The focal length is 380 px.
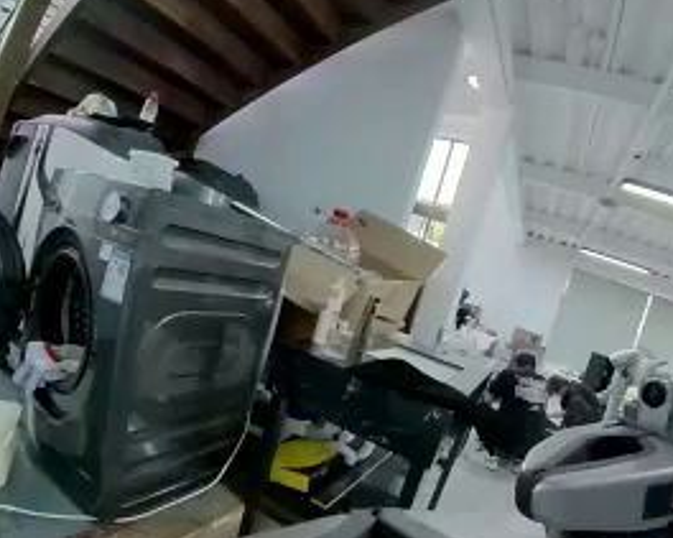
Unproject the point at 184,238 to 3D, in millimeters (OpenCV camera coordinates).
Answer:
(-344, -73, 853)

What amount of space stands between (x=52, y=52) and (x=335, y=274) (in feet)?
6.697

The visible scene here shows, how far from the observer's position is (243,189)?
2.188 m

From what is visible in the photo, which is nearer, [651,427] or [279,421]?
[651,427]

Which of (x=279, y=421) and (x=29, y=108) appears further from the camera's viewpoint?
(x=29, y=108)

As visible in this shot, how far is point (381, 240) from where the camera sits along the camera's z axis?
5.313ft

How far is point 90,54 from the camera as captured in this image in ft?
6.270

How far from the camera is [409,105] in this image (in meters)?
2.176

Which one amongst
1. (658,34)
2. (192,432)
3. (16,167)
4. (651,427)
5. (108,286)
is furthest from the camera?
(658,34)

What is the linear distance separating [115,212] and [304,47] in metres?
2.096

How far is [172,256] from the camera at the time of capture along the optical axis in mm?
834

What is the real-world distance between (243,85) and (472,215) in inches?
72.44

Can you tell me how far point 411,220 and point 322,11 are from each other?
53.11 inches

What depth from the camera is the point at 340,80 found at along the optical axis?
2.334 meters

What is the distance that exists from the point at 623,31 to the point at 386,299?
7.086 ft

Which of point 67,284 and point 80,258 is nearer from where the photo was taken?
point 80,258

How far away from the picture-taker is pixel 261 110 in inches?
99.72

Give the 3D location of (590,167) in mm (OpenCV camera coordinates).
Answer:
(2596, -1116, 3510)

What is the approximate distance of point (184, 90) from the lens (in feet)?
8.279

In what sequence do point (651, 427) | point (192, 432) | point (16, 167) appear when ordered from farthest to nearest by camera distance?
point (16, 167) > point (192, 432) > point (651, 427)

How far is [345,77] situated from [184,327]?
6.534 ft

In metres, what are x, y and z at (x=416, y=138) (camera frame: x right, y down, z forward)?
(0.452, -0.753, 2.151)

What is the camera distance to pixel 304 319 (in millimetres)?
1244
